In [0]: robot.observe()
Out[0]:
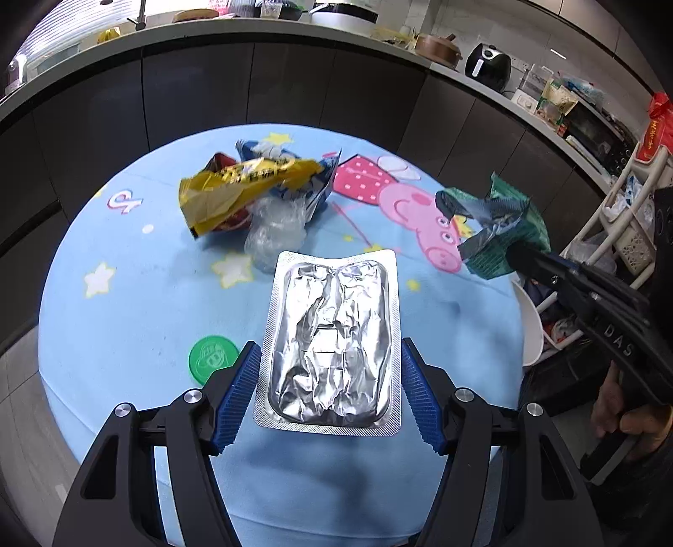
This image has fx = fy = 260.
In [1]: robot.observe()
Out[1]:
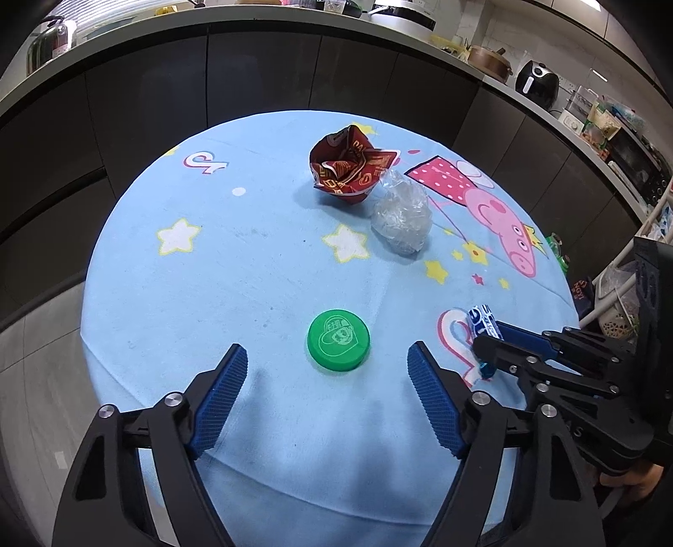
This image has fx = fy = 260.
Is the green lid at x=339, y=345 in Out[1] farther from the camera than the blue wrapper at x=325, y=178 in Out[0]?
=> No
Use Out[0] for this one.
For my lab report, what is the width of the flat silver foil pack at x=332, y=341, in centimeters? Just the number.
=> 6.5
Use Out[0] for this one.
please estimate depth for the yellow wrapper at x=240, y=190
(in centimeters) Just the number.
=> 17.7
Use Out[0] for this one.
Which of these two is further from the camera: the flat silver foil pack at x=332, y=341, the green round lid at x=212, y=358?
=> green round lid
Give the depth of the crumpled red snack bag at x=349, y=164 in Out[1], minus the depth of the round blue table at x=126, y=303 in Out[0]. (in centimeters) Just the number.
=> 7.0
